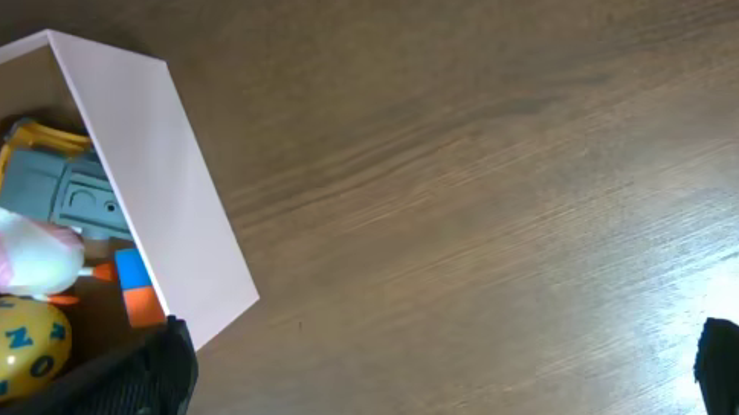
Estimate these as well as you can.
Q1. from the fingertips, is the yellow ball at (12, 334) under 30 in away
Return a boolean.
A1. True

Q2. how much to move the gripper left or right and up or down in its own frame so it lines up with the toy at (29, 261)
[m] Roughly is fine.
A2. Left 0.26 m, down 0.12 m.

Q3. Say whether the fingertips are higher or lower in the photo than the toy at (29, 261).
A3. Lower.

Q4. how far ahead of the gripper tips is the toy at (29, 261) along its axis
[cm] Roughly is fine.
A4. Approx. 19 cm.

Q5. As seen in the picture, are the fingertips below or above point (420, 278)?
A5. Below.

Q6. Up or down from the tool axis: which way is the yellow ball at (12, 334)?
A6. Down.

